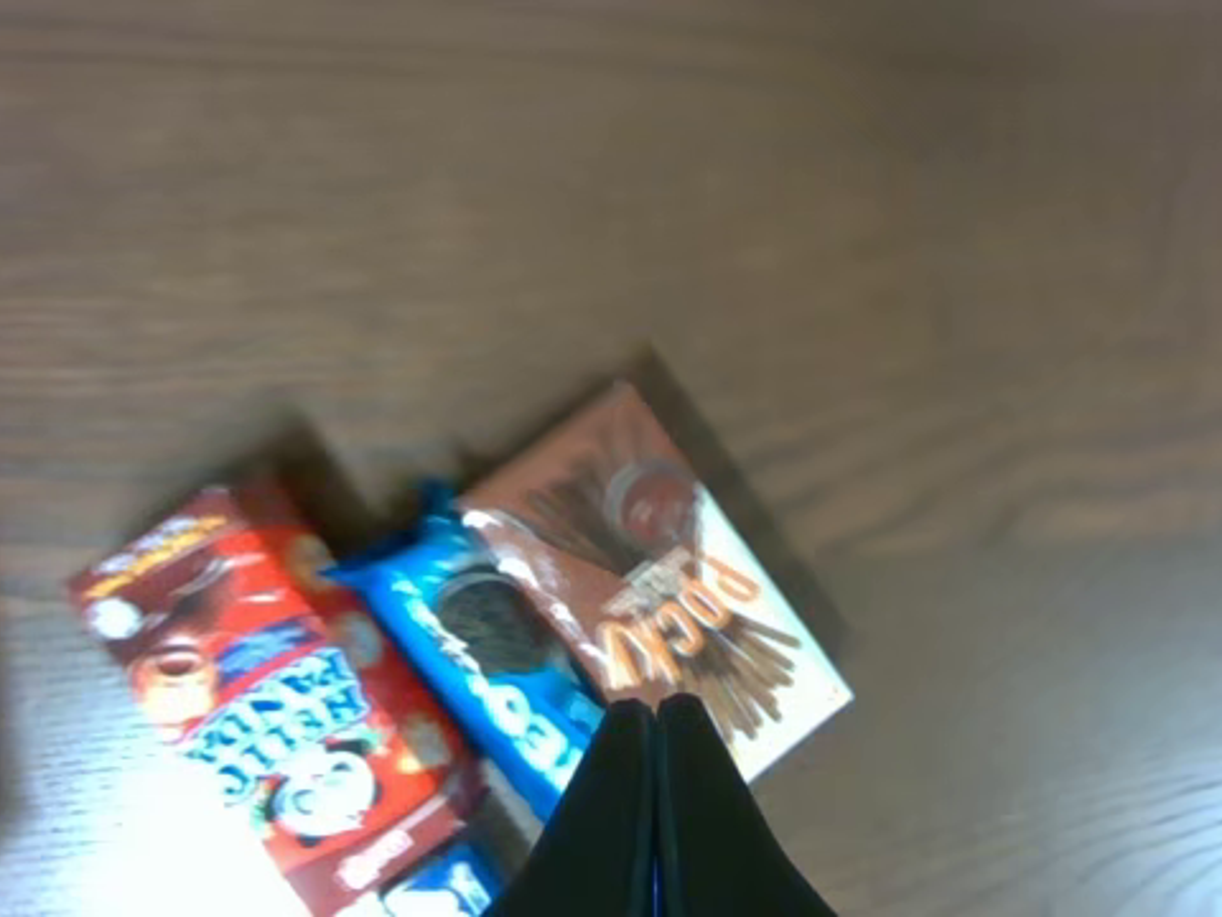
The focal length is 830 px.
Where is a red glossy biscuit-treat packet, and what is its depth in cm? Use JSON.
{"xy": [281, 696], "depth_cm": 26.4}
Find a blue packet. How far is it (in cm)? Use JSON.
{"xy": [467, 627], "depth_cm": 27.9}
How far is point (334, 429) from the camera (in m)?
0.308
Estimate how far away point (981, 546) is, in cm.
34.7
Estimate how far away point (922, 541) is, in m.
0.343
